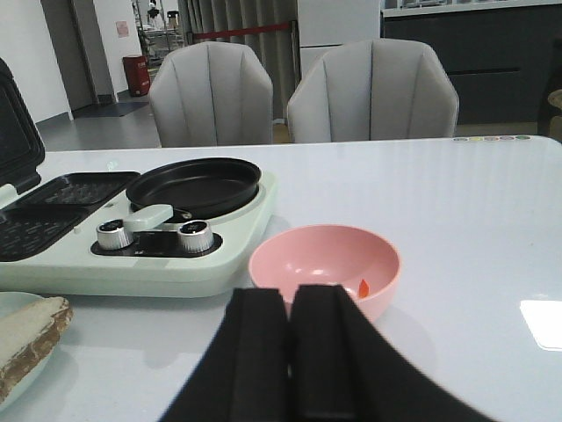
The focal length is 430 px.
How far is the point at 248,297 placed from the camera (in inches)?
4.11

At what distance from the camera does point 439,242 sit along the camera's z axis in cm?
50.3

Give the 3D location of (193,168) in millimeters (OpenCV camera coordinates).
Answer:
(-118, -45, 602)

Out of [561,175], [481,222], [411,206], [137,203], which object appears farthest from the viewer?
[561,175]

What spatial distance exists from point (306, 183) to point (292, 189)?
3.2 centimetres

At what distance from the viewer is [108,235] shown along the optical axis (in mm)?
419

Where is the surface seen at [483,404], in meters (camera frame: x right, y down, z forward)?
(0.140, 0.140, 0.299)

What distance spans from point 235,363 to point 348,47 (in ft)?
4.401

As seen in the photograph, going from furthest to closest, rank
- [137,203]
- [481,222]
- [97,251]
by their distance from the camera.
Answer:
[481,222] → [137,203] → [97,251]

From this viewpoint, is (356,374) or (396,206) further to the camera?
(396,206)

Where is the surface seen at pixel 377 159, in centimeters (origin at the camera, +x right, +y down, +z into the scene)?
(17.9, -7.5, 78.6)

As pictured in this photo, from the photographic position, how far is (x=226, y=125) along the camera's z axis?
5.973ft

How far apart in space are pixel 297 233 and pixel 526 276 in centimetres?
22.9

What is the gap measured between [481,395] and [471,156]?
530mm

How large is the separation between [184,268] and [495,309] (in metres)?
0.280

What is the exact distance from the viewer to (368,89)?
1.308m

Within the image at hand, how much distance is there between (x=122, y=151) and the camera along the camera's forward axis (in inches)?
38.00

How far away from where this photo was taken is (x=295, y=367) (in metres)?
0.085

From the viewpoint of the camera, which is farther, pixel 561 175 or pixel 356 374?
pixel 561 175

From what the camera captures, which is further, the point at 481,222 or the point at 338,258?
the point at 481,222

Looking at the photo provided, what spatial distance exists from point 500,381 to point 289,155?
1.949 feet

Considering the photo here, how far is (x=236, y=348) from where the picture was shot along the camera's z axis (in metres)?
0.085

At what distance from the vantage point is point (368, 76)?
130.4cm
